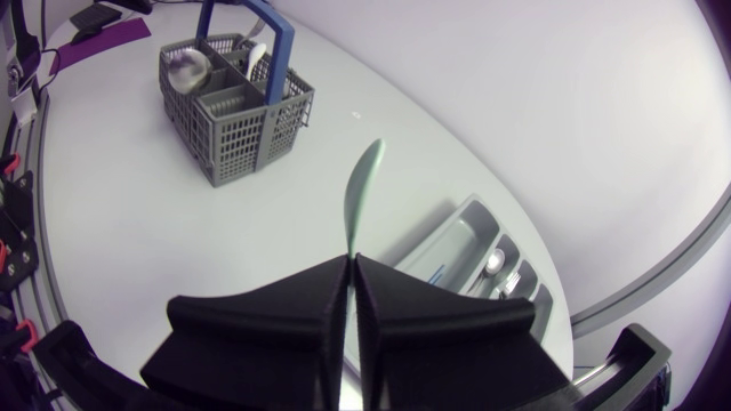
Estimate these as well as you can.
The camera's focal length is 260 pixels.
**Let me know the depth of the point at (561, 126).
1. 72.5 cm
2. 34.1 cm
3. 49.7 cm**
3. 49.7 cm

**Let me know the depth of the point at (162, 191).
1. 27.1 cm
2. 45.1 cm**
1. 27.1 cm

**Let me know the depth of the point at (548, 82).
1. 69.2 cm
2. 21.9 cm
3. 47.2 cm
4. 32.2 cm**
3. 47.2 cm

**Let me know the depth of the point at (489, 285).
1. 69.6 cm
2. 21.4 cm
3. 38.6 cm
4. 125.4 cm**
3. 38.6 cm

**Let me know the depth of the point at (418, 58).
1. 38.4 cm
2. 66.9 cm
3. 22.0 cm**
2. 66.9 cm

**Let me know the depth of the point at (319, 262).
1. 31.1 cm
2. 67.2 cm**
1. 31.1 cm

